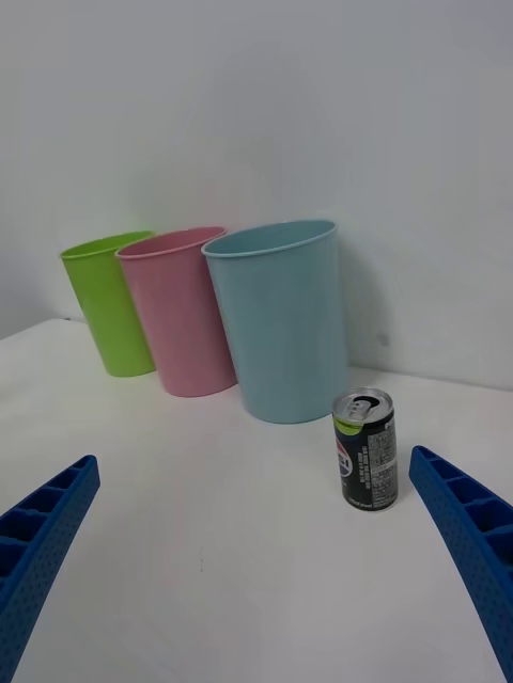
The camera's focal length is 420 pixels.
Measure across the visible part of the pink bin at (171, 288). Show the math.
Physical size ≈ 26.7 cm
Edges: (169, 232), (200, 395)
Size in the image = √((200 − 169)² + (395 − 232)²) = 166 px
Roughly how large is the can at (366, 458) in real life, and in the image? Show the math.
Physical size ≈ 11.0 cm
Edges: (361, 387), (370, 509)
Size in the image = √((370 − 361)² + (509 − 387)²) = 122 px
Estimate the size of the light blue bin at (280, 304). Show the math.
Physical size ≈ 26.3 cm
Edges: (267, 225), (292, 422)
Size in the image = √((292 − 267)² + (422 − 225)²) = 199 px
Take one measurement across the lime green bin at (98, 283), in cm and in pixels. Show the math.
Physical size ≈ 24.7 cm
Edges: (107, 237), (107, 370)
Size in the image = 370 − 237 = 133 px
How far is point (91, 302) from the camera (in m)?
0.678
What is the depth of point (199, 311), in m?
0.567
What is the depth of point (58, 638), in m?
0.324
